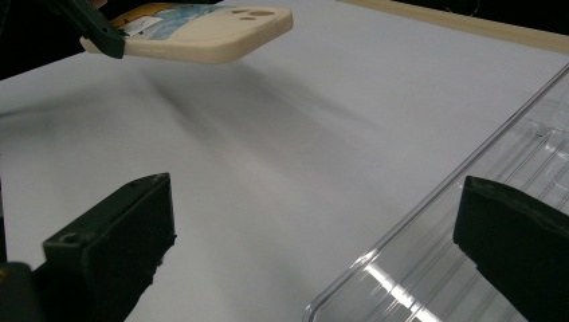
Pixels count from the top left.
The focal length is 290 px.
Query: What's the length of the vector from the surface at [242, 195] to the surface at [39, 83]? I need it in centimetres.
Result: 41.0 centimetres
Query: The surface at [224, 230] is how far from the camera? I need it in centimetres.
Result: 20.8 centimetres
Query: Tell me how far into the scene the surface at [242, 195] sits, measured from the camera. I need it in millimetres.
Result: 227 millimetres
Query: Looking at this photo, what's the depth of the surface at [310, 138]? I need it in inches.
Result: 10.1 inches
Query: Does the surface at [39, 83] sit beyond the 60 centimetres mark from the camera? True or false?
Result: False
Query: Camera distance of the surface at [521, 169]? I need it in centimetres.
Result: 20.4 centimetres
